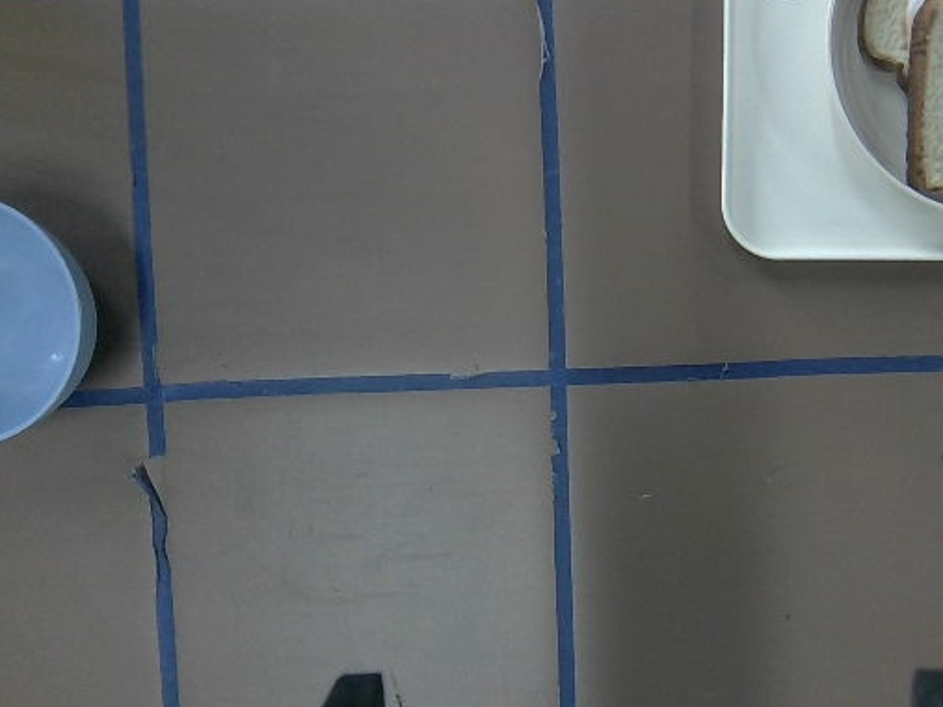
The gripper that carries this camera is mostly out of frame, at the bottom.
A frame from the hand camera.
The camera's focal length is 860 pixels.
### State the lateral offset of the plate at pixel column 863, row 123 with respect to the gripper tips. [centimetres]
right by 15.7 centimeters

### How far from the camera would you say the plate at pixel column 863, row 123 is in centimetres?
51.2 centimeters

### Robot, how far up or down in your own frame do you need to shift to line up with the plate at pixel column 863, row 123 in centimetres?
up by 17.1 centimeters

